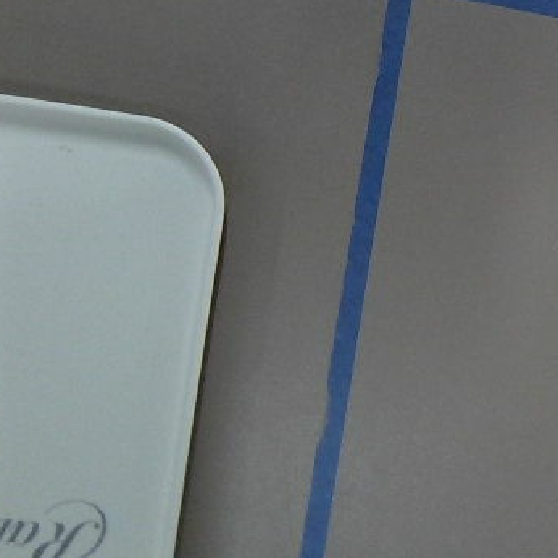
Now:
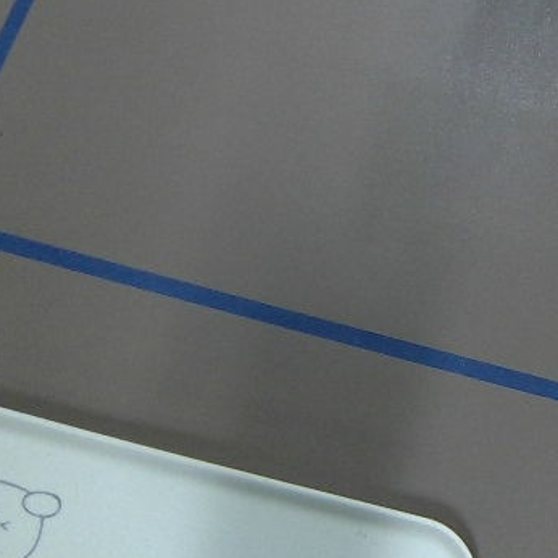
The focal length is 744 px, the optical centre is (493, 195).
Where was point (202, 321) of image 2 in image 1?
out of view
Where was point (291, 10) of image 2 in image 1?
out of view
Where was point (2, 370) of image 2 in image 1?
out of view
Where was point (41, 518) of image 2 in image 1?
out of view
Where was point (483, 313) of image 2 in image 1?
out of view
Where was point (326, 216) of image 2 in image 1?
out of view
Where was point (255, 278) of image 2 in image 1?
out of view
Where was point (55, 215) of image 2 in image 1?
out of view
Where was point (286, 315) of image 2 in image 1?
out of view
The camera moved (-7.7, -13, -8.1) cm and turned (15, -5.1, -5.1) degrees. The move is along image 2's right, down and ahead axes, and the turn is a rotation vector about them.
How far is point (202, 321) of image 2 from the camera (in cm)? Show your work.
Match in image 1: out of view, so can't triangulate
Depth by eye ≈ 40.8 cm
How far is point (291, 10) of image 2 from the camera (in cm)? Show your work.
Match in image 1: out of view, so can't triangulate
Depth by eye ≈ 45.4 cm
